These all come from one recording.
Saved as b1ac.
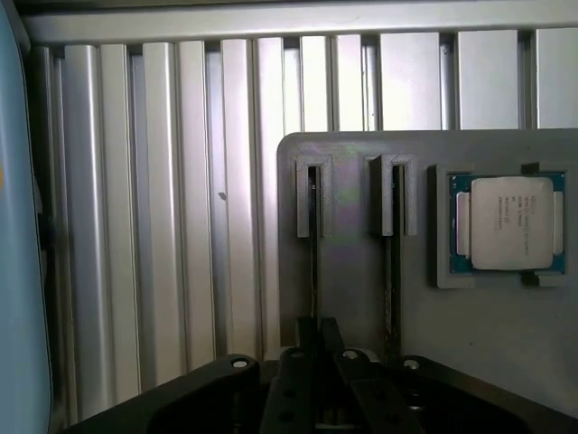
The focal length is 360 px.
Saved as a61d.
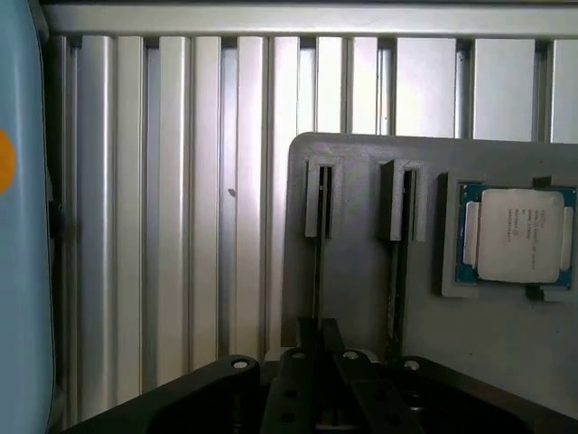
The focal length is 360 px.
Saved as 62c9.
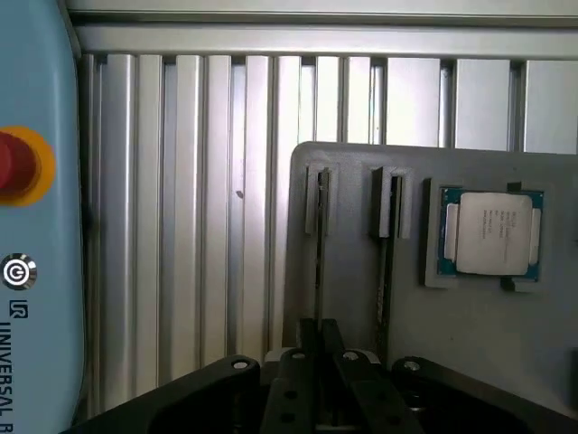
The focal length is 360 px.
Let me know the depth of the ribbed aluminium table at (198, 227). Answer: 205 mm.
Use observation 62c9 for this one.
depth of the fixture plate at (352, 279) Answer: 197 mm.
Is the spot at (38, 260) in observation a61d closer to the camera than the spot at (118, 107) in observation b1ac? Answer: Yes.
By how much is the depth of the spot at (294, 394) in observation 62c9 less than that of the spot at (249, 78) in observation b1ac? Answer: 94 mm.
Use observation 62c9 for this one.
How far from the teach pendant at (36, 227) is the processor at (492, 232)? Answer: 223 mm.
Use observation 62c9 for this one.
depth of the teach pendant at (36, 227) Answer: 164 mm.
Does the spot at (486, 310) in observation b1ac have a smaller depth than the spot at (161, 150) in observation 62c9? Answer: Yes.
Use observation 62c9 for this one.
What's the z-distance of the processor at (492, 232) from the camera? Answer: 181 mm.
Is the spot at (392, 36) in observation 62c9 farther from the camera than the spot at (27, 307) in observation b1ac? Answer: Yes.
